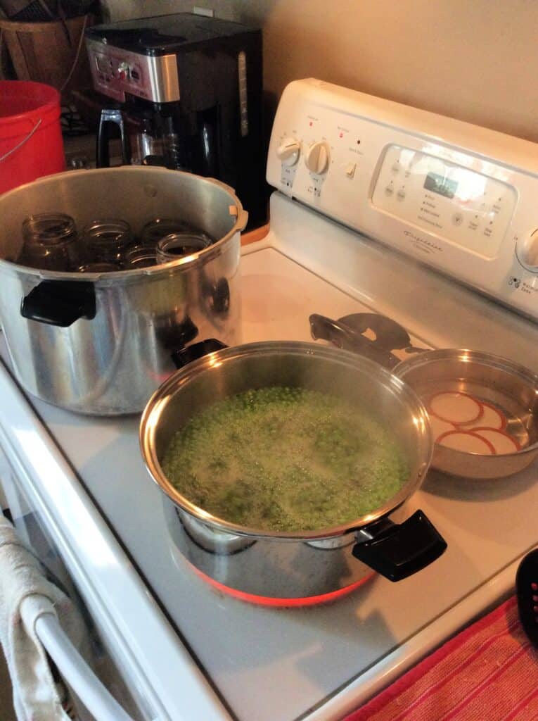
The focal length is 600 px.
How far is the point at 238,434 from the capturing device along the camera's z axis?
22.7 inches

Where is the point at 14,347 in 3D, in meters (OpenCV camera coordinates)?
(-0.28, -0.01, 0.65)

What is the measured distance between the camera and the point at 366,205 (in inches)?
30.7

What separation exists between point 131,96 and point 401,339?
0.58m

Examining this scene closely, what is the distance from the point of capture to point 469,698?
0.42 m

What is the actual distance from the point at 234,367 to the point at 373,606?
10.1 inches

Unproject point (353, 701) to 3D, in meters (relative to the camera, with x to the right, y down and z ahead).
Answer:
(0.06, 0.24, 0.42)

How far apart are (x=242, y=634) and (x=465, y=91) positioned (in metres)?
0.67

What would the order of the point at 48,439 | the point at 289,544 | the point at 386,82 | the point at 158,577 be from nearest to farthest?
the point at 289,544 → the point at 158,577 → the point at 48,439 → the point at 386,82

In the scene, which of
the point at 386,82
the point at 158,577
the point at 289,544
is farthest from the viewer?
the point at 386,82

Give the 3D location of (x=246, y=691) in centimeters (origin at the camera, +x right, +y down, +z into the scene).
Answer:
(-2, 24, 43)

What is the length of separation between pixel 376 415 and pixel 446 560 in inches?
5.6

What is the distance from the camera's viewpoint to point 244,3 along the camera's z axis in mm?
1032

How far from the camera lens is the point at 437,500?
58cm

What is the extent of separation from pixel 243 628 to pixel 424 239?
48 centimetres

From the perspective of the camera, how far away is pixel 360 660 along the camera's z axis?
17.8 inches

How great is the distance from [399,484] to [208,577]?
0.59 feet

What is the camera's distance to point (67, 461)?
62 centimetres

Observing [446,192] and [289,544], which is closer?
[289,544]

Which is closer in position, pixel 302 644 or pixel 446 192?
pixel 302 644

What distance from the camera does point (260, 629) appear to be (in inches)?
18.7

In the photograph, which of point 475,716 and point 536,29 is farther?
point 536,29

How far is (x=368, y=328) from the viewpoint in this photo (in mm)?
787
